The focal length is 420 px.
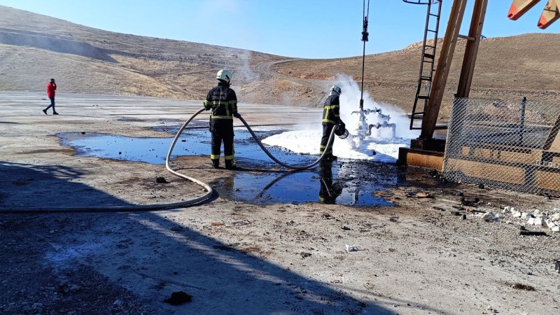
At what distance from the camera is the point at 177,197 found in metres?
6.02

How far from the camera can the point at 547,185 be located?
23.0ft

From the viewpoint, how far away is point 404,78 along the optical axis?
45.2 m

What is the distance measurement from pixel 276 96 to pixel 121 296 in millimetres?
43819

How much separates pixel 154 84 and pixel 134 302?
48.2 m

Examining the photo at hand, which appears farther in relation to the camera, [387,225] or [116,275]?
[387,225]

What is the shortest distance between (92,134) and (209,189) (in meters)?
8.21

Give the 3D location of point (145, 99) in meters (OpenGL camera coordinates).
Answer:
(-12.22, 5.24, -37.72)

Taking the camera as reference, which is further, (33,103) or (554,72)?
(554,72)

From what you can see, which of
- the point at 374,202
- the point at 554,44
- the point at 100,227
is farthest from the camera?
the point at 554,44

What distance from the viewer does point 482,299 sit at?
3262 millimetres

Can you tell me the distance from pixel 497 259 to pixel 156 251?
333 centimetres

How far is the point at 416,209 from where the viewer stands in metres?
5.91

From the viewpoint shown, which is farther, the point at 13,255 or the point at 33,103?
the point at 33,103

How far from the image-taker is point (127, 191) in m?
6.23

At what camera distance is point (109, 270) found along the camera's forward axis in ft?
11.6

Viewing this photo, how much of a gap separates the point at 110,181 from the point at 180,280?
3.96 meters

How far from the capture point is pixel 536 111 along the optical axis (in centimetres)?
729

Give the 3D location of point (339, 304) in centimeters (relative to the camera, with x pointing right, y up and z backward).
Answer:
(44, -110, -312)

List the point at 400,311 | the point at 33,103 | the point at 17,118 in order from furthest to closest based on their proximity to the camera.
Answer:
the point at 33,103
the point at 17,118
the point at 400,311

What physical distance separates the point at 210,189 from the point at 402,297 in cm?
373

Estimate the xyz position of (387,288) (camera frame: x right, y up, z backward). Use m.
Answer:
(0.88, -1.07, -3.39)

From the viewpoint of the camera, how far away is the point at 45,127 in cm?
1401
